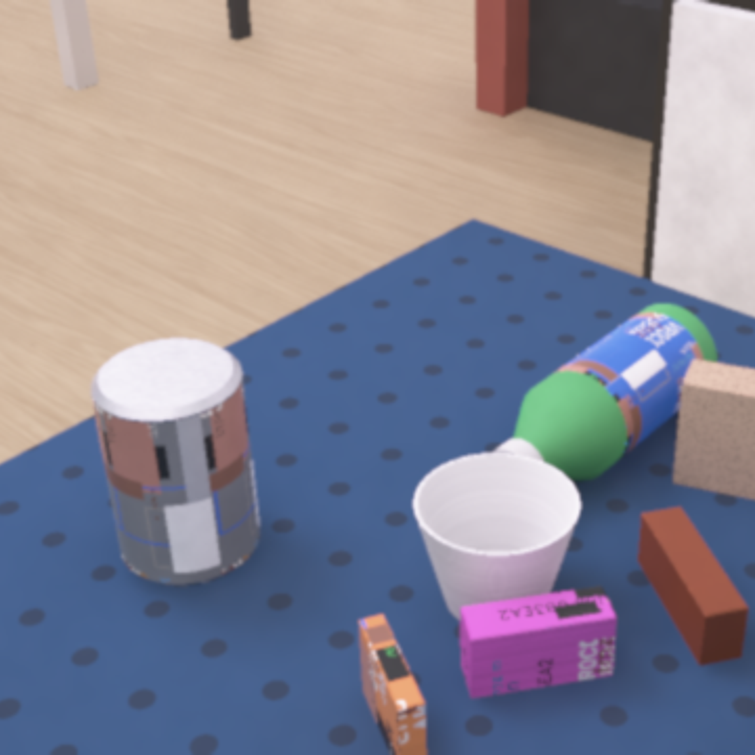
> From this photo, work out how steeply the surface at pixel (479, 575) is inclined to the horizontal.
77 deg
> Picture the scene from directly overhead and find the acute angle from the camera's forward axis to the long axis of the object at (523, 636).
83 deg
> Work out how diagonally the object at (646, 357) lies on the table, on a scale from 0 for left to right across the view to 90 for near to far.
48 deg
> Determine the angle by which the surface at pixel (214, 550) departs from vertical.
0 deg
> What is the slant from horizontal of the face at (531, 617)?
1 deg
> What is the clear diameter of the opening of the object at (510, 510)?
78 millimetres
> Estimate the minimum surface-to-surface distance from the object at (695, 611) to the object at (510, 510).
45 millimetres
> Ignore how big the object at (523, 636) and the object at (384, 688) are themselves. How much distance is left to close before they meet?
34 millimetres
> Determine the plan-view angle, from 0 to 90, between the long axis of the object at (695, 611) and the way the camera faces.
10 deg
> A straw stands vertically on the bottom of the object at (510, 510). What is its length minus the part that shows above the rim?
52 millimetres
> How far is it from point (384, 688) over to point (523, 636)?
71 millimetres
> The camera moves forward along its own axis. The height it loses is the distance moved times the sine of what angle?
32 deg
